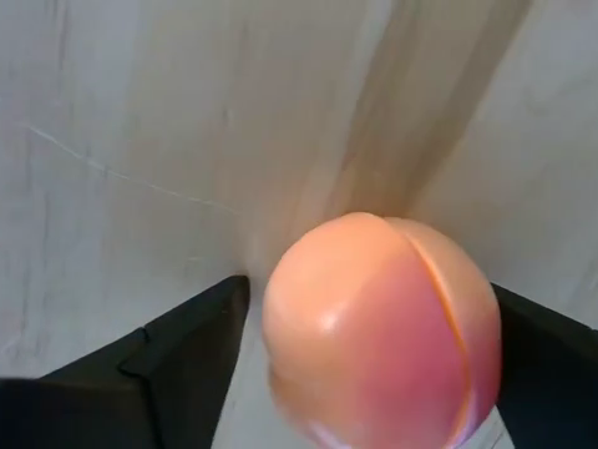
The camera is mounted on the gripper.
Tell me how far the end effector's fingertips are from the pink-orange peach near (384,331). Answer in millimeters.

I'd put it at 37 mm.

